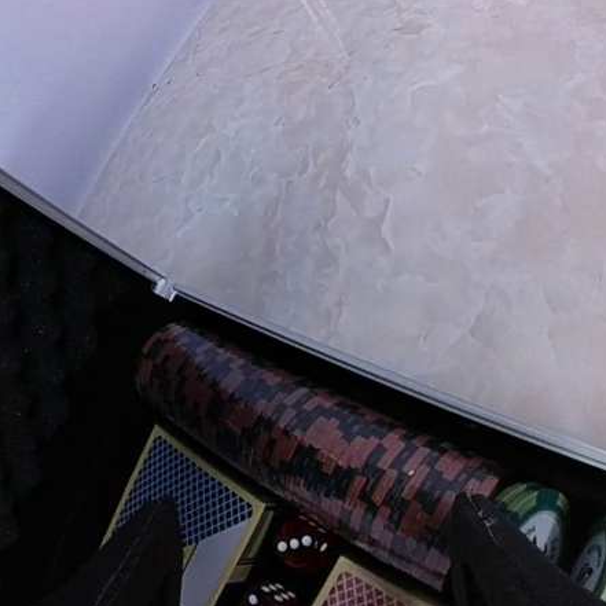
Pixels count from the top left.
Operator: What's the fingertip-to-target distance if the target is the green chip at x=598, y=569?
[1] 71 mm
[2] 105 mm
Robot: [1] 71 mm
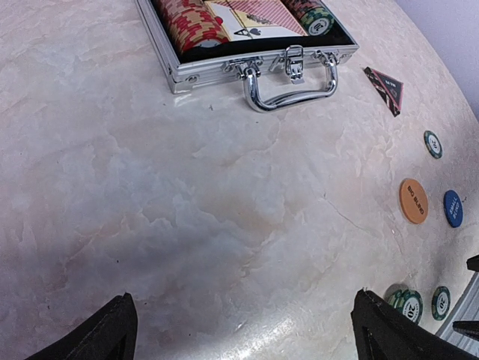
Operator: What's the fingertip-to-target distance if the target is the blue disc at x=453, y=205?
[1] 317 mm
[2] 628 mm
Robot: [1] 317 mm
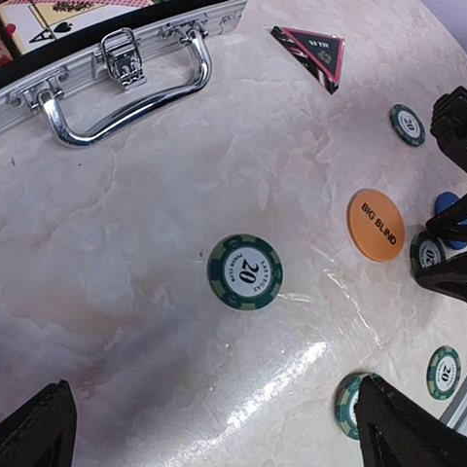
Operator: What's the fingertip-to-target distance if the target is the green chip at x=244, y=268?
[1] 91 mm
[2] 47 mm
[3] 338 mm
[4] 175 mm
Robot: [1] 91 mm
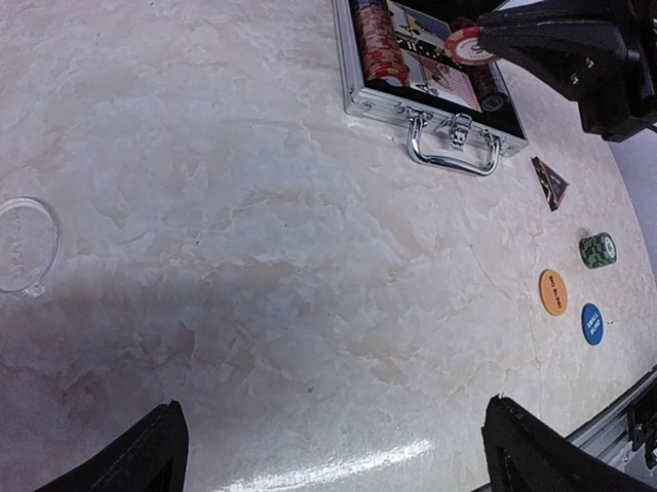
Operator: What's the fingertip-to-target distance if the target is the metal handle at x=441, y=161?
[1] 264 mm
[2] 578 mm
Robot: [1] 264 mm
